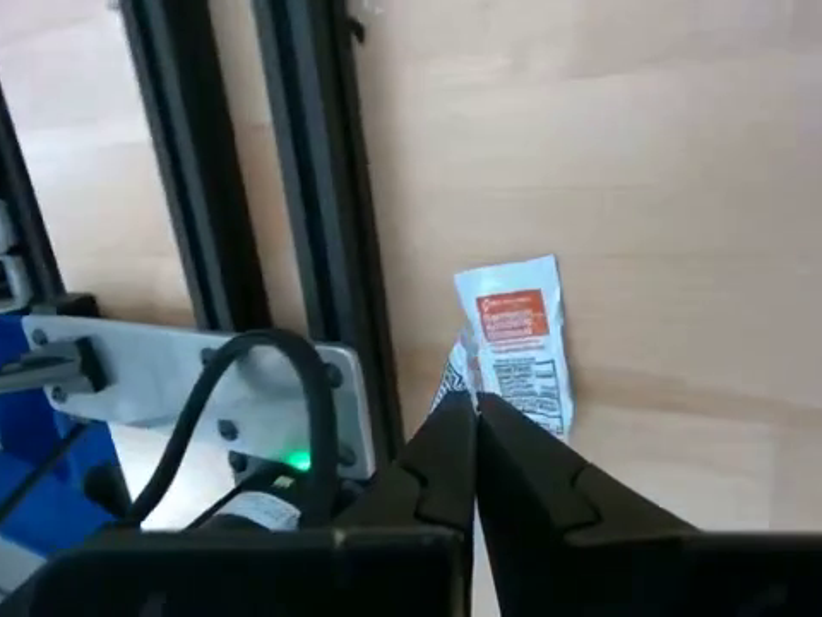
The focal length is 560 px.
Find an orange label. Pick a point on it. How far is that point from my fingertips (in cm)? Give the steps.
Where the fingertips would meet: at (468, 411), depth ≈ 11.0 cm
Orange label: at (512, 311), depth ≈ 16.7 cm
Ahead = object depth - fingertip depth = 16.7 - 11.0 = 5.7 cm
Right of the fingertips ≈ 1.9 cm
Down from the fingertips ≈ -2.0 cm
Total distance = √(ahead² + right² + down²) = √(5.7² + 1.9² + (-2.0)²) = 6.3 cm
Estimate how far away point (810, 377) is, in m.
0.14
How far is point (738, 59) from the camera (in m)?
0.12
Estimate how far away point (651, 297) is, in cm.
14.9
